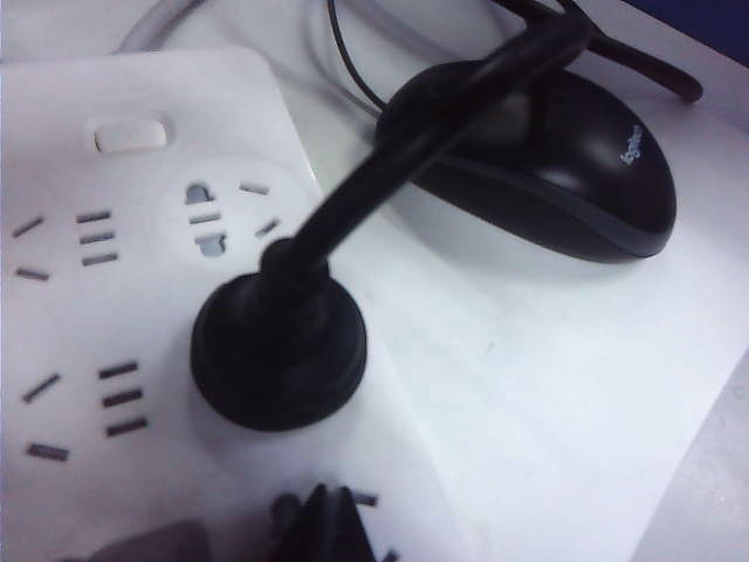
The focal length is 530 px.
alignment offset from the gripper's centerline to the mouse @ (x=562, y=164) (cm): right: 6.0, then up: 3.4
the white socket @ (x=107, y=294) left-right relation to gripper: left
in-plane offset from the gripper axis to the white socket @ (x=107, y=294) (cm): left: 5.2, then up: 2.0
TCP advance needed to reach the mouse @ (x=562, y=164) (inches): 3.5
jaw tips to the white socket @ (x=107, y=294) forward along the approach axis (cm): 3.6
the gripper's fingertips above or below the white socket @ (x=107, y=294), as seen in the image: below
